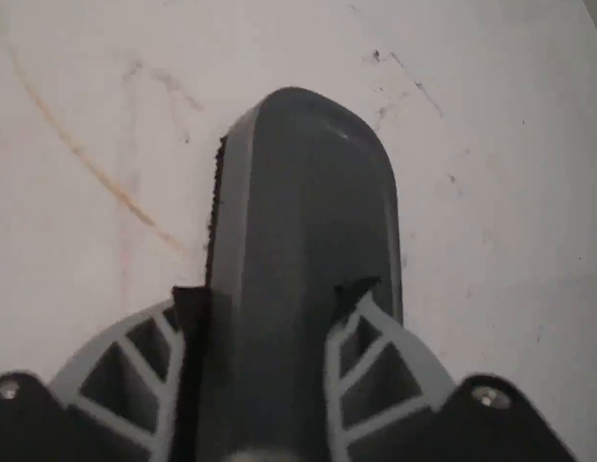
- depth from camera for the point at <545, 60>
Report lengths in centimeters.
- 36.7 centimeters
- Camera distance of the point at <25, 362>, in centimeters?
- 9.5 centimeters
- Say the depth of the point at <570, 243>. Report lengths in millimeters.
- 310 millimeters
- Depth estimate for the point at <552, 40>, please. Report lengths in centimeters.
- 40.3 centimeters
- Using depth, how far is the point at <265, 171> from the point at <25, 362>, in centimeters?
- 6.9 centimeters
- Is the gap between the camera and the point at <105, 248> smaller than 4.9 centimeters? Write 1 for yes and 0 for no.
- 0
